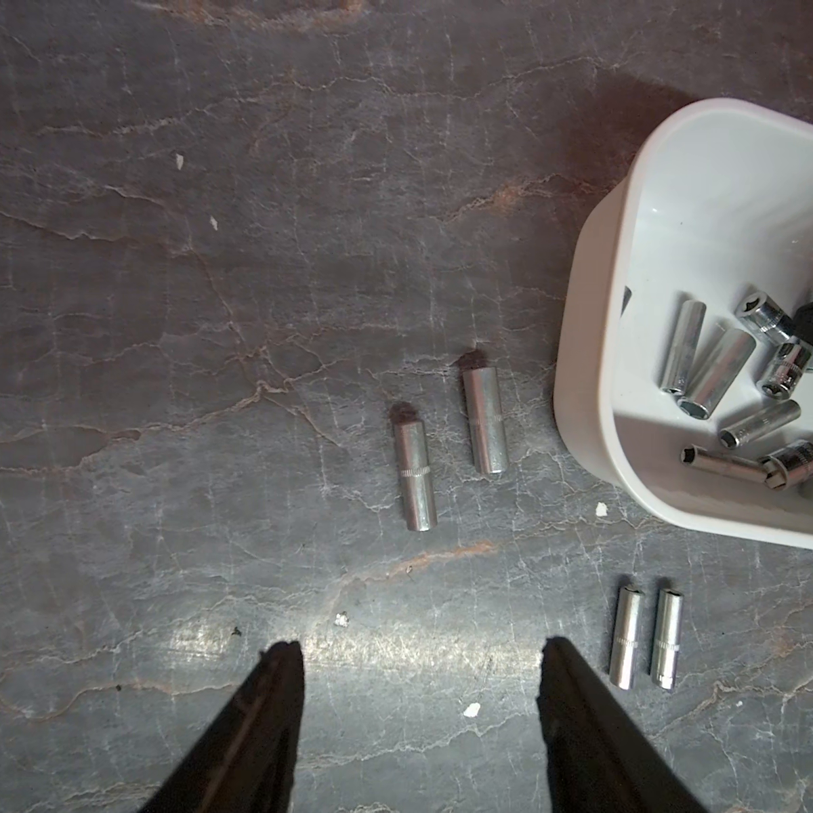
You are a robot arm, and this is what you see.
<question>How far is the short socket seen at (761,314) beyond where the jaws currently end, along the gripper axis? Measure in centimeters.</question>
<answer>18.1</answer>
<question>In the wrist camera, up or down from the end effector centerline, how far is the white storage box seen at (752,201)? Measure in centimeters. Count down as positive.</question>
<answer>-6.9</answer>
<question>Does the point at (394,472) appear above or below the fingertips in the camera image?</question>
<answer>above</answer>
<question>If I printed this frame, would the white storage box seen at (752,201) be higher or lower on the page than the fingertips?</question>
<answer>higher</answer>
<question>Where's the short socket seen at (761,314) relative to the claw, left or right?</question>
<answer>right</answer>
